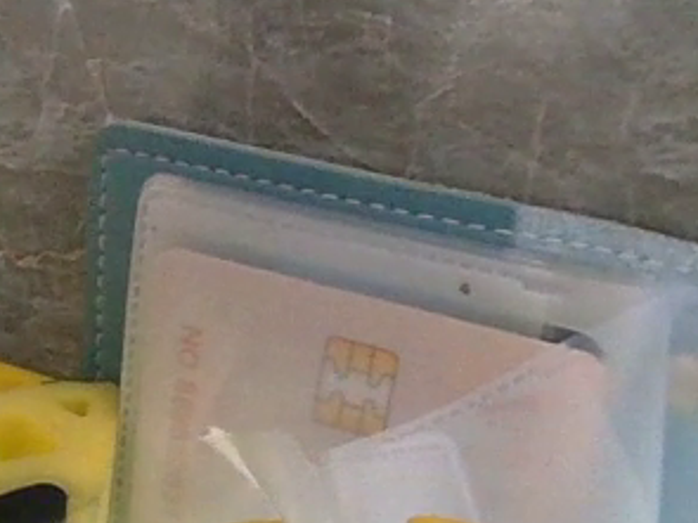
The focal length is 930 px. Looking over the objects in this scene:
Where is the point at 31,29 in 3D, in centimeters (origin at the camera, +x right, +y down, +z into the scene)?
(-4.5, -3.3, 12.8)

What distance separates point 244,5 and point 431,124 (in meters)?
0.03

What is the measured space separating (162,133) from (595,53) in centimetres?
5.8

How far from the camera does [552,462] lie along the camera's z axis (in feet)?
0.36

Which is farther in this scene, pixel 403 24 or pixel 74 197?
pixel 74 197

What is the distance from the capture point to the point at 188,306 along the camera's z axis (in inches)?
4.85

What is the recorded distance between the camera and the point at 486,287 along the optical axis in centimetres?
11.1

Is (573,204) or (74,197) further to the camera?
(74,197)

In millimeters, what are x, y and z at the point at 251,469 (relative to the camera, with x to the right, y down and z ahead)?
(-13, 27, 123)

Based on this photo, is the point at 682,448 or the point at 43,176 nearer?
the point at 682,448

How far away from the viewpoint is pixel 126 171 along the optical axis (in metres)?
0.13

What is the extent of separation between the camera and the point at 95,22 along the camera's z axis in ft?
0.41

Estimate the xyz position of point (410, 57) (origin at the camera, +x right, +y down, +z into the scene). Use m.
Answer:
(0.007, -0.025, 0.111)

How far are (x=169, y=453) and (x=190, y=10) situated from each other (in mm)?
60

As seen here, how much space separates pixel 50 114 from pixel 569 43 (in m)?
0.07

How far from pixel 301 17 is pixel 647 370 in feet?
0.20

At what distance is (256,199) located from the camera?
0.395 ft

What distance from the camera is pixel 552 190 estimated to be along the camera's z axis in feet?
0.36

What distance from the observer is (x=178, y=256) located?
12.3 centimetres

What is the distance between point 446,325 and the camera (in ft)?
0.37

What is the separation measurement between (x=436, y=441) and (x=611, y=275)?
0.03m
